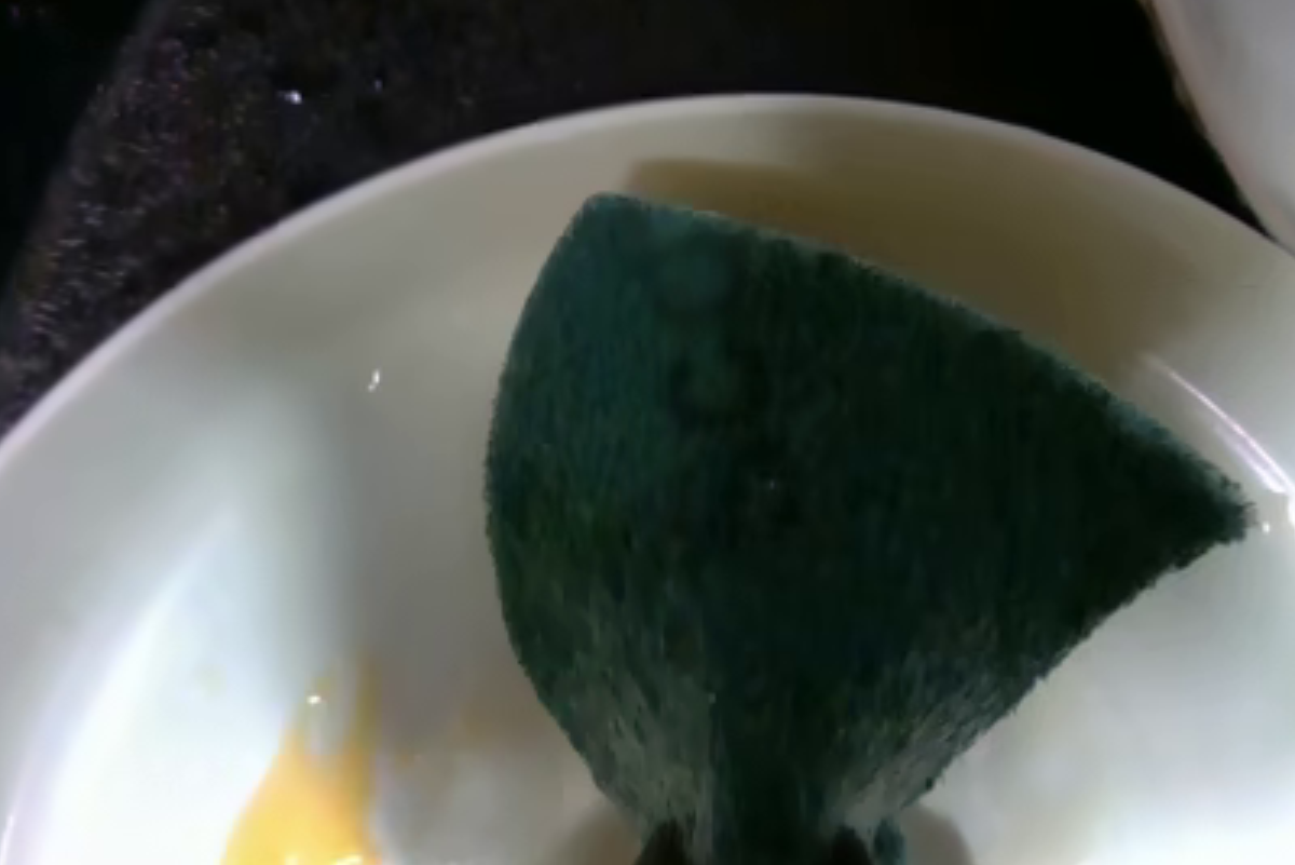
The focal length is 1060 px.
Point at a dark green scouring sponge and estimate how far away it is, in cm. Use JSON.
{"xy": [833, 507], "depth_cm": 8.4}
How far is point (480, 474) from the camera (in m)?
0.11
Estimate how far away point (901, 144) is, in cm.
10.2
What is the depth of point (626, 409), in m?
0.09
